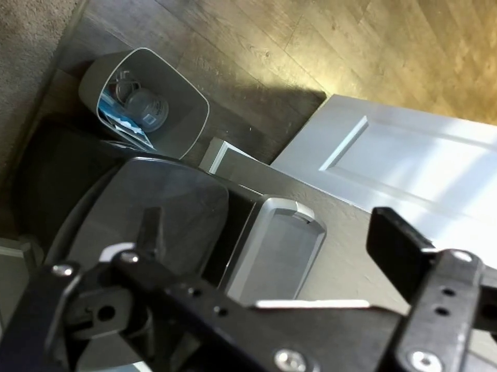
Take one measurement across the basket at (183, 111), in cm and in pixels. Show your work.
Physical size: about 33.8 cm
Edges: (96, 59), (193, 145)
Apparent size = sqrt((193 - 96)^2 + (145 - 59)^2) = 130 px
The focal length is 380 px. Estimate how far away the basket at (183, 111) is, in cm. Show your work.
Depth = focal length * physical size / apparent size = 380 * 33.8 / 130 = 98.8 cm
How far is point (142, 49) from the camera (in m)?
0.886
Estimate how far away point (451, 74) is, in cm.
213.2
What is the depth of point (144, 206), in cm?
61.4
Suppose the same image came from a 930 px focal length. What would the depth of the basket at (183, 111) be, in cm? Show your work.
Depth = focal length * physical size / apparent size = 930 * 33.8 / 130 = 241.8 cm
